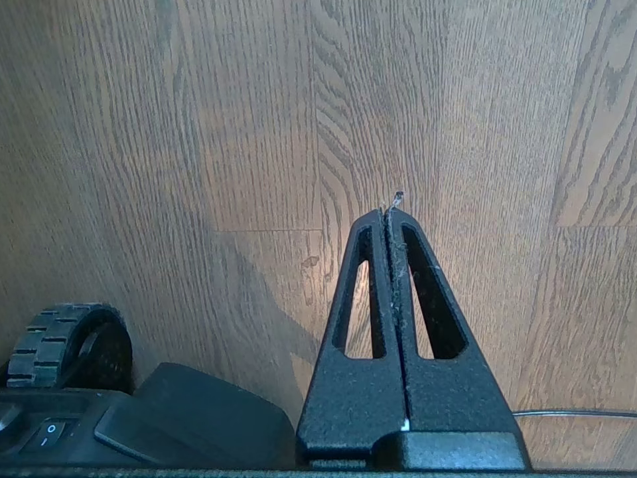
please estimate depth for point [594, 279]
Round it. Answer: 46cm
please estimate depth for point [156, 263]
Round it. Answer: 51cm
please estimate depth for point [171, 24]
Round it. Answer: 41cm
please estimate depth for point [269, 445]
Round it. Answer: 48cm
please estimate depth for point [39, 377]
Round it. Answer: 43cm
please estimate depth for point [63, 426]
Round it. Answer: 35cm
